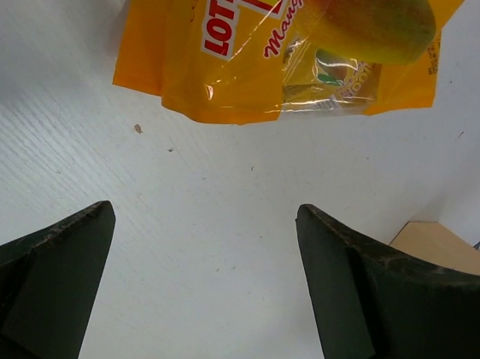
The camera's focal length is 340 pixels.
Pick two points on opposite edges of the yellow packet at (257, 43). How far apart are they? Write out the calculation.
True size ≈ 16.8 cm
Opposite edges: (122, 43), (439, 43)
Size in pixels = 439 - 122 = 317 px
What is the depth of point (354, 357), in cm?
8.7
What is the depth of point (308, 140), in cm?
29.2
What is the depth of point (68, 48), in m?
0.17
